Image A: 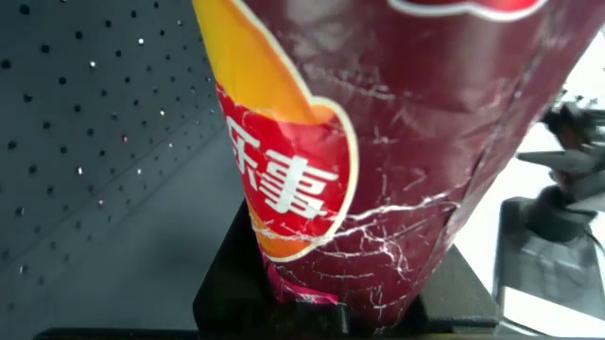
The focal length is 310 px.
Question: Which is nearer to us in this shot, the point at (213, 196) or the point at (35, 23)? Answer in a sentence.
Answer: For the point at (213, 196) versus the point at (35, 23), closer to the camera is the point at (35, 23).

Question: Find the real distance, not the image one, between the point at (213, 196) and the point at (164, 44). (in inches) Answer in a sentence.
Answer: The point at (213, 196) and the point at (164, 44) are 6.7 inches apart.

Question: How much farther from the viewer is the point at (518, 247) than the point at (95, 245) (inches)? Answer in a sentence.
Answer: The front-to-back separation from the point at (95, 245) back to the point at (518, 247) is 6.0 inches.

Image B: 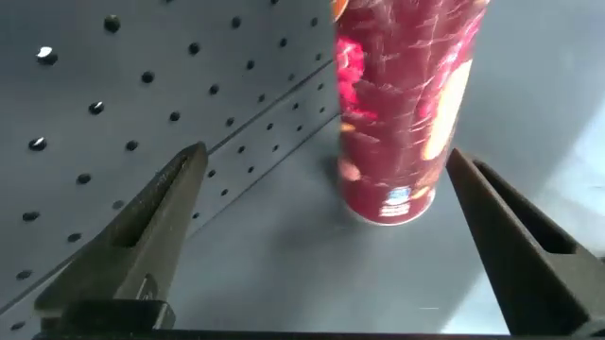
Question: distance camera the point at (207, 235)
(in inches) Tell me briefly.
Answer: The depth at the point at (207, 235) is 8.4 inches.

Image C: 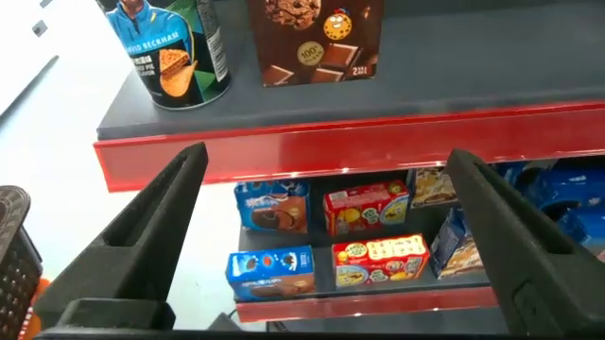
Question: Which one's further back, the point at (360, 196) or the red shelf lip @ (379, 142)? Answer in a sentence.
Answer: As for the point at (360, 196) and the red shelf lip @ (379, 142), the farther away is the point at (360, 196).

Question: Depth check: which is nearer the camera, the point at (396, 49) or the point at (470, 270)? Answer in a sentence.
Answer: Looking at the point at (396, 49) and the point at (470, 270), what sits nearer the lens is the point at (396, 49).

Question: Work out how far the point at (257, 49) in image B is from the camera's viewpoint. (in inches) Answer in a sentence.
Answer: The camera sees the point at (257, 49) in image B at a depth of 6.4 inches.

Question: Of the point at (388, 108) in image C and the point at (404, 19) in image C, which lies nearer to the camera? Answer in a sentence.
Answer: Looking at the point at (388, 108) in image C and the point at (404, 19) in image C, the camera sits closer to the point at (388, 108) in image C.

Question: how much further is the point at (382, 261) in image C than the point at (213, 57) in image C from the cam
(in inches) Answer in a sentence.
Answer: With the point at (213, 57) in image C set to zero depth, the point at (382, 261) in image C sits at 10.0 inches.

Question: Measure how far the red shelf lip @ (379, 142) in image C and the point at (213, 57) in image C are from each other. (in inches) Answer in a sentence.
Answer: Between the red shelf lip @ (379, 142) in image C and the point at (213, 57) in image C, the distance is 5.1 inches.

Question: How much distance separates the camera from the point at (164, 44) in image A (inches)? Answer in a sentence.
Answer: The photo places the point at (164, 44) in image A at a depth of 11.3 inches.

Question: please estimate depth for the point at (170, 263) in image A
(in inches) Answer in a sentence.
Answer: The point at (170, 263) in image A has a depth from the camera of 12.2 inches.

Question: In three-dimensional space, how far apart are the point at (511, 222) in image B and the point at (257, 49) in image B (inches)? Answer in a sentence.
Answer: Measured point to point, the point at (511, 222) in image B and the point at (257, 49) in image B are 5.4 inches apart.

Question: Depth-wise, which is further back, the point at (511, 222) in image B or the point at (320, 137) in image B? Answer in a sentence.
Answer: Of the two, the point at (511, 222) in image B and the point at (320, 137) in image B, the farther is the point at (320, 137) in image B.

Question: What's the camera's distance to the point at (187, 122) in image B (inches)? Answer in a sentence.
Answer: The point at (187, 122) in image B lies at roughly 6.2 inches from the camera.

